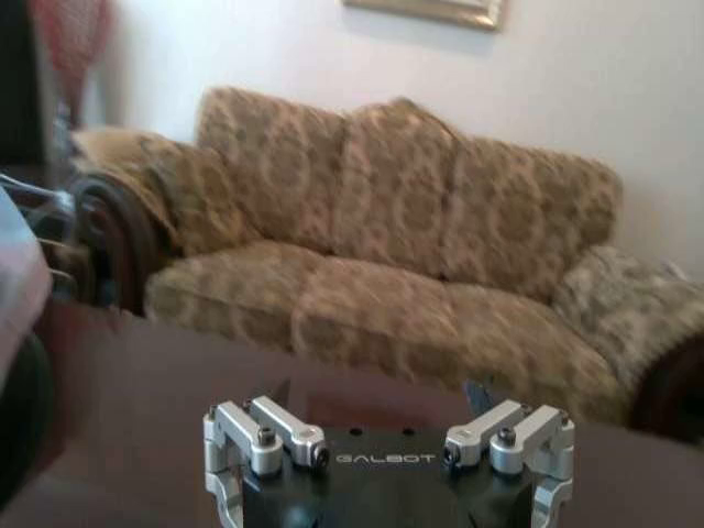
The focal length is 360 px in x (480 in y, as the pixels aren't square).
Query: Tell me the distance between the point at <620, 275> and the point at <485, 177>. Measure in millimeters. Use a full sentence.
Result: The point at <620, 275> and the point at <485, 177> are 616mm apart.
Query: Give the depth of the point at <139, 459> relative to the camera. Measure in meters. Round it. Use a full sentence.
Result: The camera is separated from the point at <139, 459> by 0.54m.
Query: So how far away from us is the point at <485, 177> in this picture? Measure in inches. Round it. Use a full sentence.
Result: The point at <485, 177> is at a depth of 66in.
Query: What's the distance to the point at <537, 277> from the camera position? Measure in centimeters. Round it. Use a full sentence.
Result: The point at <537, 277> sits 165cm from the camera.
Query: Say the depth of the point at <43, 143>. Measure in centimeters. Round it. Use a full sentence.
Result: From where the picture was taken, the point at <43, 143> is about 224cm away.
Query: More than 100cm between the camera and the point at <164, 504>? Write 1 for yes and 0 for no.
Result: 0
